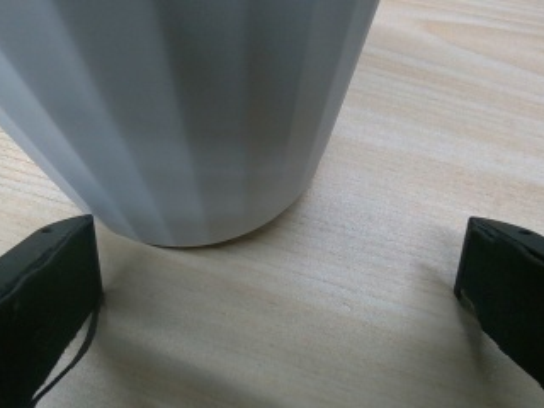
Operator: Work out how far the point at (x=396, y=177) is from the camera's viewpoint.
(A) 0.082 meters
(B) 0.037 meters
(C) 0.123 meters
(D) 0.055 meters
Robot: C
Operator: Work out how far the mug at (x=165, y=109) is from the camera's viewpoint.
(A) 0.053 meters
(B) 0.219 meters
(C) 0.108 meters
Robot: A
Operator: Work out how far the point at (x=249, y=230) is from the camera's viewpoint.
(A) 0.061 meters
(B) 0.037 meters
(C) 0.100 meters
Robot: C
